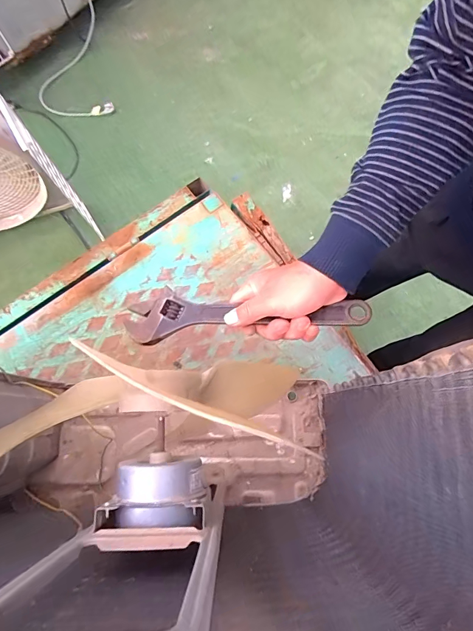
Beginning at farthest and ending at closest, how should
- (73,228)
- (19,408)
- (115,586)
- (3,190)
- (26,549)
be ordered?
1. (73,228)
2. (3,190)
3. (26,549)
4. (19,408)
5. (115,586)

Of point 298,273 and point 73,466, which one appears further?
point 73,466

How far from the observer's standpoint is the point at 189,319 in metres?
0.453

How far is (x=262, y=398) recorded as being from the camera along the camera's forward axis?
0.539 metres

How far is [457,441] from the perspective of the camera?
27.5 cm

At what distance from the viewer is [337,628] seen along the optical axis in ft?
0.914

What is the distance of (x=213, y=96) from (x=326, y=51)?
0.544 meters

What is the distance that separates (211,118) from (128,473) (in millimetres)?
1571

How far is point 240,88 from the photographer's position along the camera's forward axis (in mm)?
1634

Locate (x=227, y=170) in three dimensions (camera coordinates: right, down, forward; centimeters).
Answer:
(-3.6, -59.9, 155.5)

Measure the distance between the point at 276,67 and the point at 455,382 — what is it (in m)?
1.795

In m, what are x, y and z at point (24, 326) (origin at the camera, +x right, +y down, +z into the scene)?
(-0.439, 0.023, 0.779)

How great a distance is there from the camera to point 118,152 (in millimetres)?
1555

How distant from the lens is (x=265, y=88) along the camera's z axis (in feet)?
5.362

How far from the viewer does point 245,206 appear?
0.850 metres

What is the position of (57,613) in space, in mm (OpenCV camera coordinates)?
(-151, 251, 318)

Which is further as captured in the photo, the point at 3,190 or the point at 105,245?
the point at 3,190

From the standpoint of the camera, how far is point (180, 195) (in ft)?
2.826

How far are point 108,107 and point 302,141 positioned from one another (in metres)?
0.848

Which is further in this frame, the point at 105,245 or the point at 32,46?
the point at 32,46

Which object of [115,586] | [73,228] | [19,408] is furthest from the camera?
[73,228]

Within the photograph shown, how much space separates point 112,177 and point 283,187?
0.693 meters

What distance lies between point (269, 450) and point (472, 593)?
0.470m
